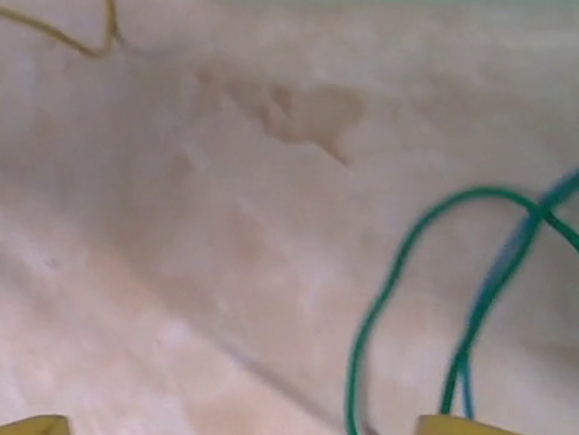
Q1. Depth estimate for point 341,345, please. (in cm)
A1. 21.8 centimeters

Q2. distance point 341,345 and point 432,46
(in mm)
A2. 106 millimeters

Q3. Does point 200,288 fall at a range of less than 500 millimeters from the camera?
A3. yes

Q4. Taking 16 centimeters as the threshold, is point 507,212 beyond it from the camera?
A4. yes

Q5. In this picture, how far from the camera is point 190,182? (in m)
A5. 0.257 meters

